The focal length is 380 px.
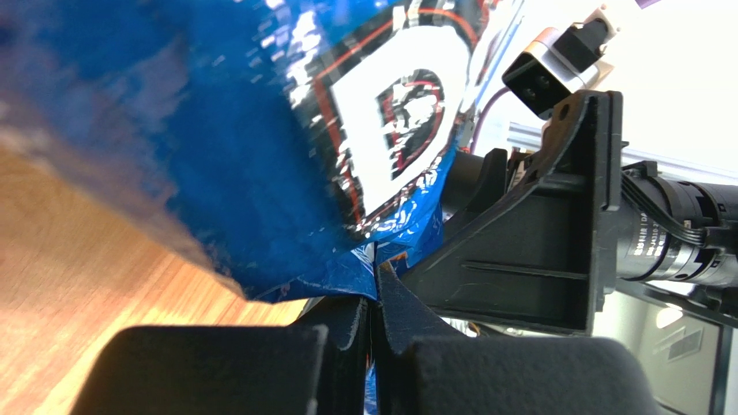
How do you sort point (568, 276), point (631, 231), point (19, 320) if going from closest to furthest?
point (19, 320) → point (568, 276) → point (631, 231)

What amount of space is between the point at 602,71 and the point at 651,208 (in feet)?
0.253

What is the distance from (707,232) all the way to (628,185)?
4.2 centimetres

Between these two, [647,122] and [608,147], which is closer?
[608,147]

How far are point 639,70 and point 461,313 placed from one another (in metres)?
0.562

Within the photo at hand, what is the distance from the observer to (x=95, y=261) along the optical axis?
11.9 cm

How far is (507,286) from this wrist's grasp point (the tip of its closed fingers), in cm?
5.9

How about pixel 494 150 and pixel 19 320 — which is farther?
pixel 494 150

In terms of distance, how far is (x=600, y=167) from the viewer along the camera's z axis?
0.481 ft

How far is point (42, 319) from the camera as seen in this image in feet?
0.364

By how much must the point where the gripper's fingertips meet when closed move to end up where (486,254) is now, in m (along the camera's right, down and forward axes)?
(0.048, -0.001, 0.009)

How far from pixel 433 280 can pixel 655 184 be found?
0.135 m

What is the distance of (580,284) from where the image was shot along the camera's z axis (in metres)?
0.148

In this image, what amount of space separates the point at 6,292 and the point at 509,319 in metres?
0.166

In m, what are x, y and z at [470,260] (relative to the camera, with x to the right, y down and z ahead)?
(0.041, 0.021, 0.158)

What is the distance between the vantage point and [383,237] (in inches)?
5.07

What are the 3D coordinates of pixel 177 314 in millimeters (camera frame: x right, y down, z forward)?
(-82, 44, 156)

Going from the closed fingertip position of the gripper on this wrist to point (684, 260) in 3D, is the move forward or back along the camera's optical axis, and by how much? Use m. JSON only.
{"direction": "forward", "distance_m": 0.035}

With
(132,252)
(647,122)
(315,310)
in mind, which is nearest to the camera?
(315,310)

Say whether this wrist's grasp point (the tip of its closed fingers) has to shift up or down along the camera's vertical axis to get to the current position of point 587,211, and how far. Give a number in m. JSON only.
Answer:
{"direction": "up", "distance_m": 0.019}

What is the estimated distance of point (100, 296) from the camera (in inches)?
4.88

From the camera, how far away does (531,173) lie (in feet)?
0.518

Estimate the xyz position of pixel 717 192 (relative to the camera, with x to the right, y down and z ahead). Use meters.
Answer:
(0.177, -0.010, 0.191)

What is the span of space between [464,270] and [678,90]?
0.582 metres

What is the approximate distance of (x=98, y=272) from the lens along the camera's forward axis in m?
0.121

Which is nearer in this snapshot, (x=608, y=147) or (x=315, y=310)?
(x=315, y=310)

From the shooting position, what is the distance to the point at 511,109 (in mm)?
647
